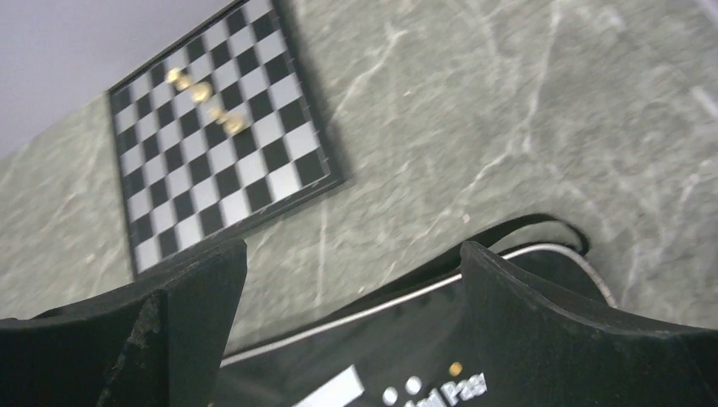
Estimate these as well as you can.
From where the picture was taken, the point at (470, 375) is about 29.7 cm away.
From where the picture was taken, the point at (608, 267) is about 30.9 cm away.
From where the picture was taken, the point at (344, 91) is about 43.7 cm away.
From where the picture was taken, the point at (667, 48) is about 32.6 cm away.
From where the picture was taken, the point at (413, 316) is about 32.1 cm away.
